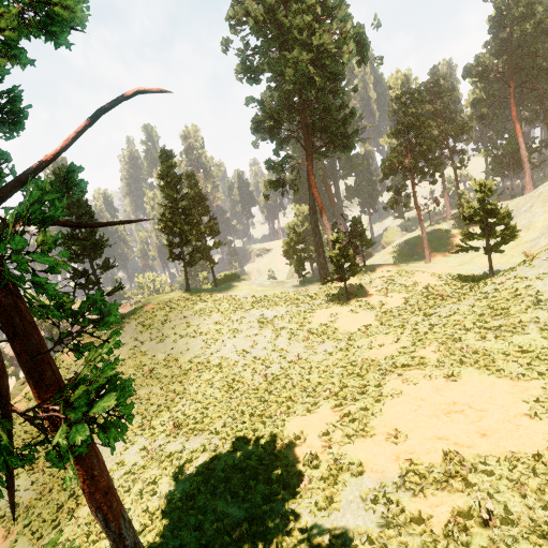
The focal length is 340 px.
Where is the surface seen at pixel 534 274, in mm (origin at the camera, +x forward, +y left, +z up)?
(20046, -14444, 38)

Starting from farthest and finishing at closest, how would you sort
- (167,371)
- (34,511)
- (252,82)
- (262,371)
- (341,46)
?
(252,82) > (341,46) > (167,371) > (262,371) > (34,511)

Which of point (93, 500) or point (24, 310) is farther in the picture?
point (93, 500)

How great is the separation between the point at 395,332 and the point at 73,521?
65.1ft

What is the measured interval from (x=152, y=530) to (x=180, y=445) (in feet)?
14.0

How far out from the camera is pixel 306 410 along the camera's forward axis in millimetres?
16794

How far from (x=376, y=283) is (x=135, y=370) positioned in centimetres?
2362

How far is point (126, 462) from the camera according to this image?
17.4 m

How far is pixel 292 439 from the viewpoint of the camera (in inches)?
578

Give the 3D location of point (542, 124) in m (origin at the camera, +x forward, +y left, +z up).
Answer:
(82.48, -62.06, 34.80)

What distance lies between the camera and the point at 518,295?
19103 millimetres

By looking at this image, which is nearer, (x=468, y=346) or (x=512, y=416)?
(x=512, y=416)

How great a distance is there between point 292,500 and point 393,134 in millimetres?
49156

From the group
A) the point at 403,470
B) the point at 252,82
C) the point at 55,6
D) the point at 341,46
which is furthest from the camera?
the point at 252,82

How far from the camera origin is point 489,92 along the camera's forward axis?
57.7 metres

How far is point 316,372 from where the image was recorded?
70.6ft

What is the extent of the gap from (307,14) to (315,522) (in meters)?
37.6

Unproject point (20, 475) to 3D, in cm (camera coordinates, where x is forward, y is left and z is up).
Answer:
(1925, 1454, -1153)

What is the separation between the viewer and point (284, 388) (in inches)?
807

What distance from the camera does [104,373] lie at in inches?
107

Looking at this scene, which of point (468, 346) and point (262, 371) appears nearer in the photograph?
point (468, 346)

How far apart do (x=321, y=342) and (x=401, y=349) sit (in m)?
7.03

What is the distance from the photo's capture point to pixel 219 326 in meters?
32.5
